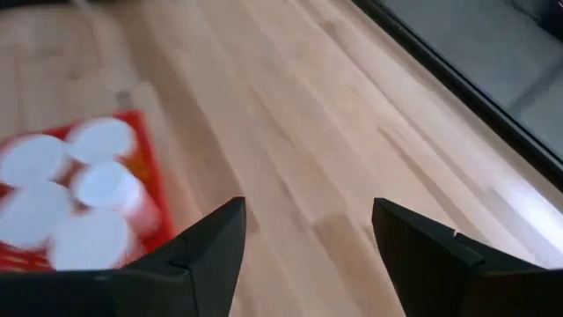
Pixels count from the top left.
How much should the hand move in the plane at right angles to the fingers to point right at the red basket at (12, 259)?
A: 19.5 centimeters to the right, 7.4 centimeters down B: 19.5 centimeters to the left, 7.4 centimeters up C: 19.5 centimeters to the right, 7.4 centimeters up D: 19.5 centimeters to the left, 7.4 centimeters down
D: 19.5 centimeters to the left, 7.4 centimeters down
Before grasping the white cap at (33, 159), does the gripper need to go left?
A: No B: Yes
B: Yes
How far in the gripper's pointing direction does the white cap at (33, 159) lie beyond the fingertips?
A: 18.5 centimeters B: 9.9 centimeters C: 34.9 centimeters D: 5.2 centimeters
B: 9.9 centimeters
The red basket at (12, 259): still ahead of the fingertips after they advance 11 centimeters in the direction they face?
A: Yes B: No
B: No
